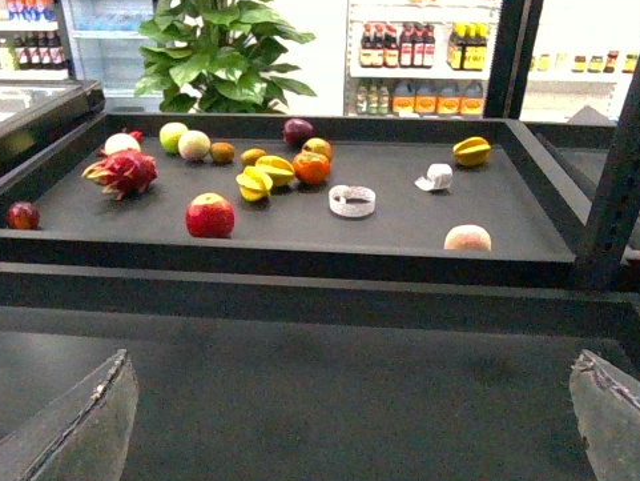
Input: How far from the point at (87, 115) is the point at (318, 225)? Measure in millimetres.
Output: 768
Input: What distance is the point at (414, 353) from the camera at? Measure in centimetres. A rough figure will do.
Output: 75
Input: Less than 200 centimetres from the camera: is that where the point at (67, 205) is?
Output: Yes.
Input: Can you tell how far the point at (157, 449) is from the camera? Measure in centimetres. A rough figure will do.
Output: 60
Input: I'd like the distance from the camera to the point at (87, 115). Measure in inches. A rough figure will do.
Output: 55
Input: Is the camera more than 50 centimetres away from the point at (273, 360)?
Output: Yes.
